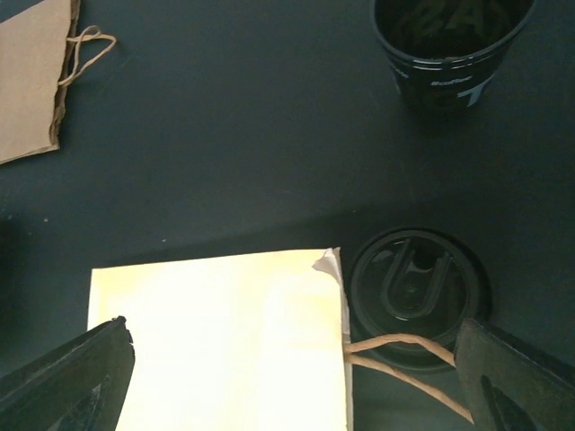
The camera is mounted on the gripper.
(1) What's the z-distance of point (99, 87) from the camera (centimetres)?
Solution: The depth is 44.9 cm.
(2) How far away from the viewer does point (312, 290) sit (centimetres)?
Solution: About 22.3 cm.
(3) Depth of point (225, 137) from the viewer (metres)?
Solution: Looks like 0.356 m.
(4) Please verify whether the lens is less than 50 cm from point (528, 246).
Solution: yes
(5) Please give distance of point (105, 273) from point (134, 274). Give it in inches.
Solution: Roughly 1.8 in in a straight line.
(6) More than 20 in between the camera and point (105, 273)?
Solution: no
